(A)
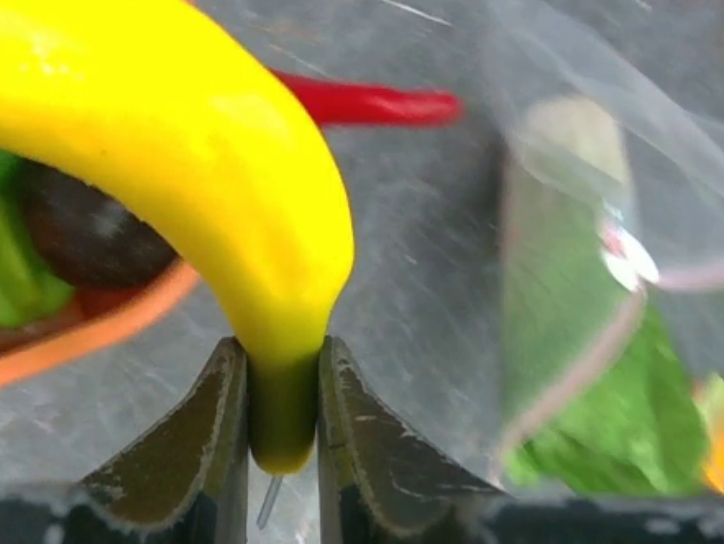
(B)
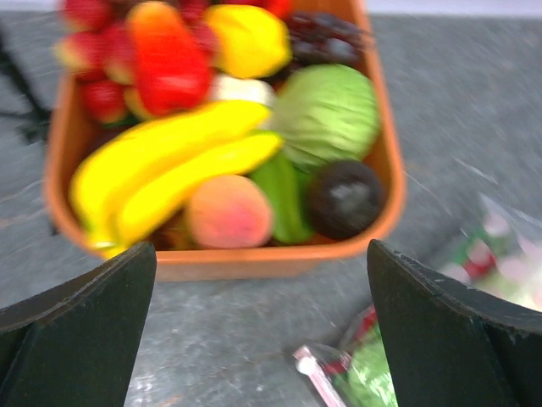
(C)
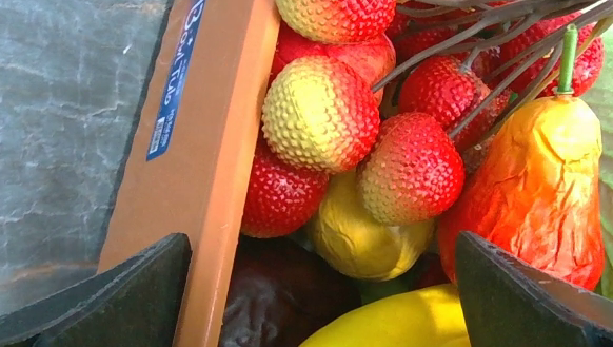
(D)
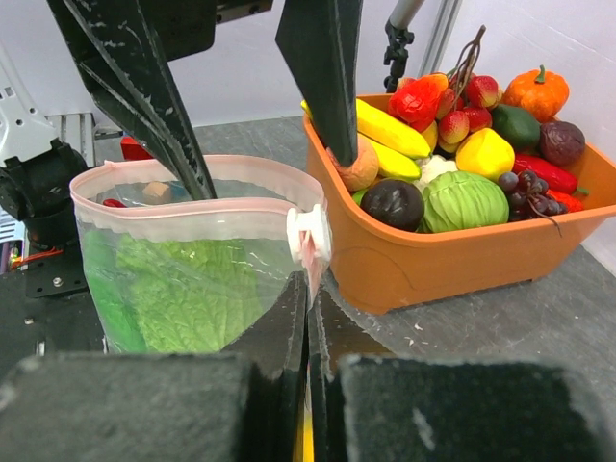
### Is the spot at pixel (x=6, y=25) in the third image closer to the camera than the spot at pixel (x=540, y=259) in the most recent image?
yep

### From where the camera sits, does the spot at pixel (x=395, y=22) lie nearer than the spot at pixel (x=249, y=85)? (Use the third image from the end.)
nope

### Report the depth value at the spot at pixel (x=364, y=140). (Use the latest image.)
478 mm

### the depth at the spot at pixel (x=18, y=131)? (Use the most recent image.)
417 mm

